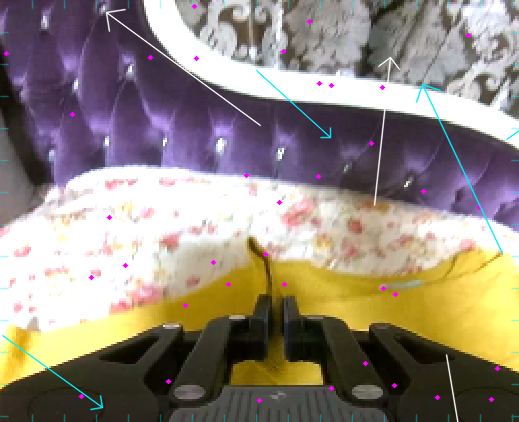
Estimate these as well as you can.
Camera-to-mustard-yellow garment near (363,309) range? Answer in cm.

25.8 cm.

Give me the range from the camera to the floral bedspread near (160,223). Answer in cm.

35.3 cm.

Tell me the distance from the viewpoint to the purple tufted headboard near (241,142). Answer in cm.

45.2 cm.

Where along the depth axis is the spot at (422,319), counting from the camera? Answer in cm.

25.2 cm.

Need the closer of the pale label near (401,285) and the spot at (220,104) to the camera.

The pale label near (401,285).

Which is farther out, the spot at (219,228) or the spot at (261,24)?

The spot at (261,24).

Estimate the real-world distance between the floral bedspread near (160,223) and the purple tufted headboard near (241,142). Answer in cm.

18.0 cm.

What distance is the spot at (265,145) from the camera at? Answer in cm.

44.7 cm.

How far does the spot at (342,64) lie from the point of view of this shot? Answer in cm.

42.0 cm.

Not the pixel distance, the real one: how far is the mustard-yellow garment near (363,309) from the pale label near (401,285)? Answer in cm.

6.7 cm.

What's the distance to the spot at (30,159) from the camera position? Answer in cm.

40.4 cm.

